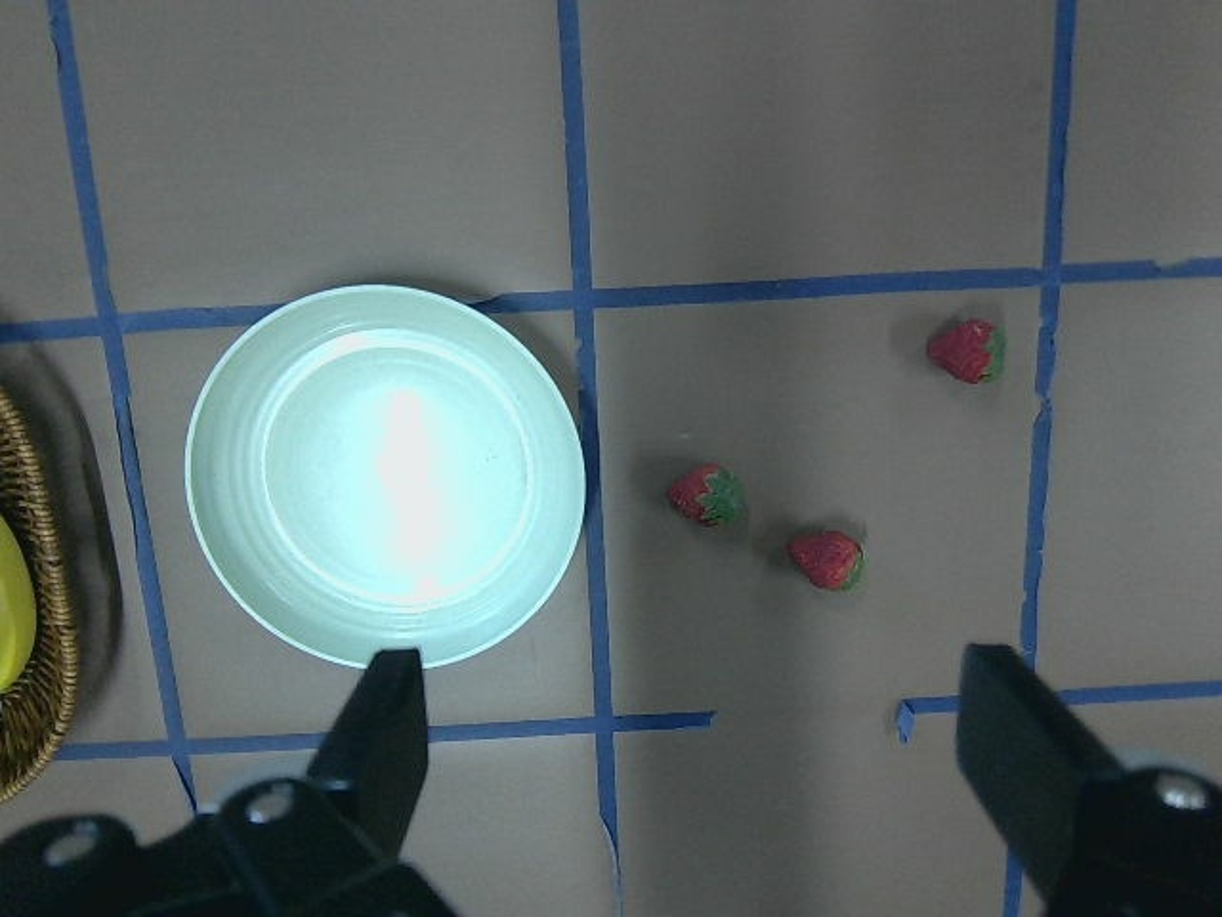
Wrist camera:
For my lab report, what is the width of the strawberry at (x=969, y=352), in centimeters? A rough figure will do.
Maybe 4 cm.
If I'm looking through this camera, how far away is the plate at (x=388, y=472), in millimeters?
That's 462 mm.
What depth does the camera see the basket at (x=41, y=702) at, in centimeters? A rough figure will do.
47 cm or so.
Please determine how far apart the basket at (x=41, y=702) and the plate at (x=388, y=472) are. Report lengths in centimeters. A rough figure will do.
22 cm or so.
